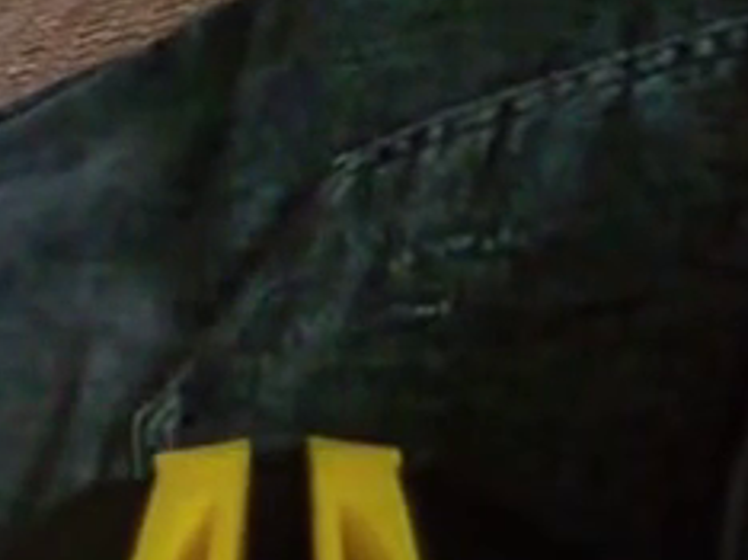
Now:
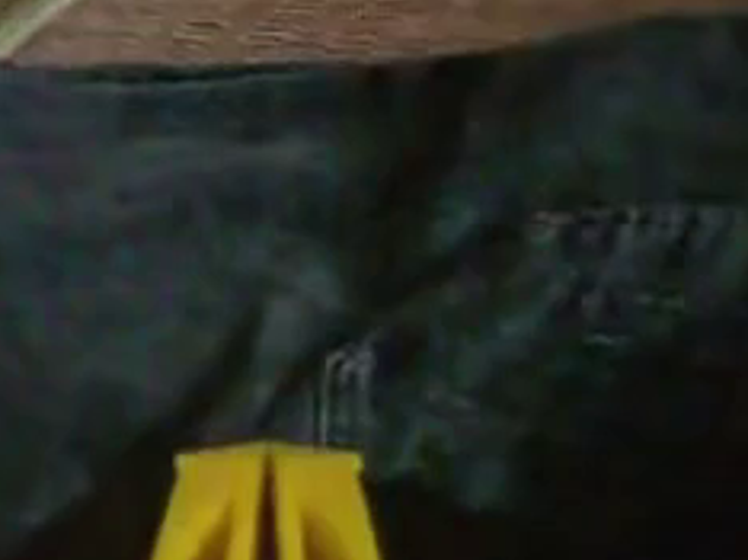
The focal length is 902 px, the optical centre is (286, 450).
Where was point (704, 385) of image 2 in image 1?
[551, 343]
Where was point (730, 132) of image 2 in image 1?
out of view
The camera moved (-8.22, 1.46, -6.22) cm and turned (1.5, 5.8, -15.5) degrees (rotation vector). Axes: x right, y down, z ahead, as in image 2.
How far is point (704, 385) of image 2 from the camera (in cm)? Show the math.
Match in image 1: (551, 343)
Lens distortion: too large to triangulate
Depth: about 24.6 cm
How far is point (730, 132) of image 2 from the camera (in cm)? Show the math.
Match in image 1: out of view, so can't triangulate
Depth: about 27.8 cm
